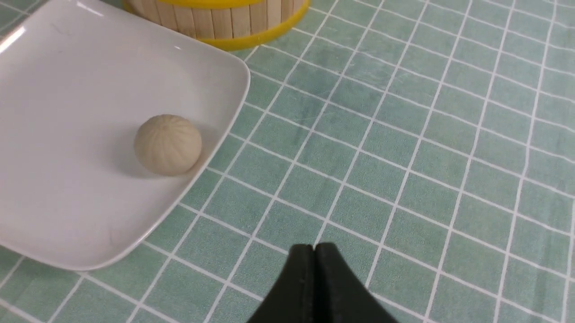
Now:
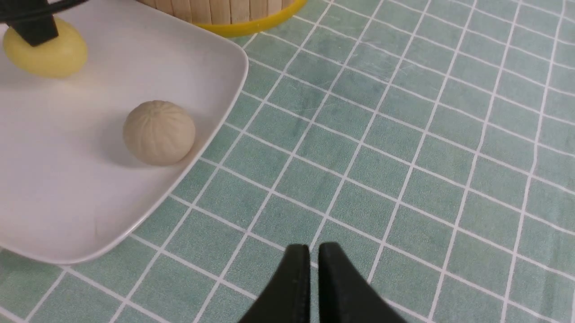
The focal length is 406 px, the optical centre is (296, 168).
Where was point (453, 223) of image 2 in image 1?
[447, 225]
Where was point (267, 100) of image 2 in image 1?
[268, 110]
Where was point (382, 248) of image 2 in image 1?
[380, 250]
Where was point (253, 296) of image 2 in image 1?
[259, 297]
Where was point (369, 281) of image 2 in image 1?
[368, 281]
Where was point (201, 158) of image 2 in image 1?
[207, 167]
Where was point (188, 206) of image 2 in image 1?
[196, 213]
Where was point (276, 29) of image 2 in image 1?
[276, 42]
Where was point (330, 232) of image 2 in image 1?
[331, 236]
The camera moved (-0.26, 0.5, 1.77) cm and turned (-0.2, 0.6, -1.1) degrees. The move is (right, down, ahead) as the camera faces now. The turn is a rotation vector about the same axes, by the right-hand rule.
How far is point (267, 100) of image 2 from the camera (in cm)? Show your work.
In image 1: (268, 110)
Lens distortion: small
With the camera's turn undone = (268, 110) rotated by (0.2, -0.6, 1.1) degrees = (265, 108)
Shift in y = 108 − 100 = 8 px, too small to triangulate
Estimated depth ≈ 37.6 cm
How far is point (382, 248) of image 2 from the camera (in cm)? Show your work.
In image 1: (380, 250)
Lens distortion: small
With the camera's turn undone = (380, 250) rotated by (0.2, -0.6, 1.1) degrees = (374, 250)
Shift in x = 374 − 382 = -8 px, too small to triangulate
Estimated depth ≈ 31.1 cm
